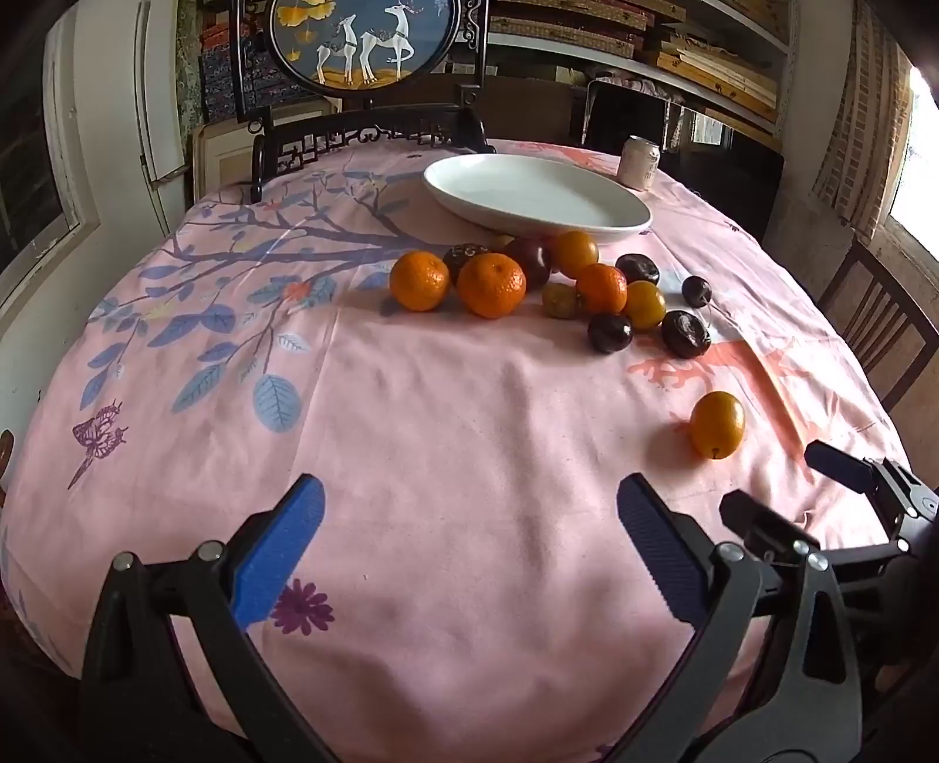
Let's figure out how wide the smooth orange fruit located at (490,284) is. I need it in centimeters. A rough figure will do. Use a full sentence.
A grasp on the smooth orange fruit located at (490,284) requires a jaw opening of about 4 centimeters.
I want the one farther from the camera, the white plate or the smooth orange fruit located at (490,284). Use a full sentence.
Between the white plate and the smooth orange fruit located at (490,284), the more distant from the lens is the white plate.
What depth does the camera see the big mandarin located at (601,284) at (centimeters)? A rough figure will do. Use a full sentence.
The big mandarin located at (601,284) lies at roughly 23 centimeters from the camera.
